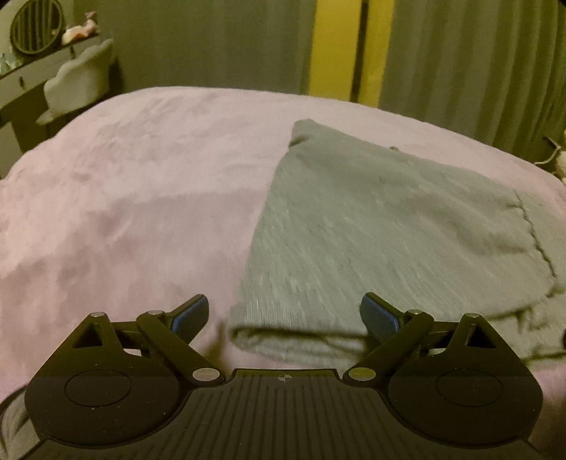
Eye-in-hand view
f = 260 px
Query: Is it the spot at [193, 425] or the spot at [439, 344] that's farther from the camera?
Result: the spot at [439, 344]
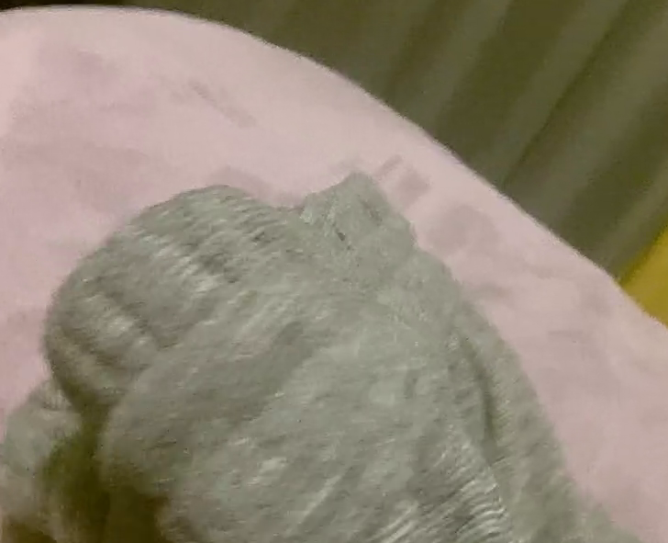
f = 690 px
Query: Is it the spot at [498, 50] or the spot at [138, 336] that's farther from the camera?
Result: the spot at [498, 50]
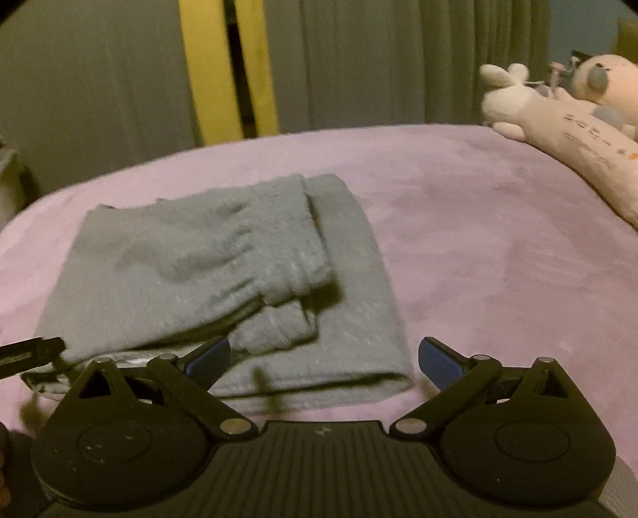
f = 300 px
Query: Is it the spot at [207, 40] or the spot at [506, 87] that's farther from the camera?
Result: the spot at [207, 40]
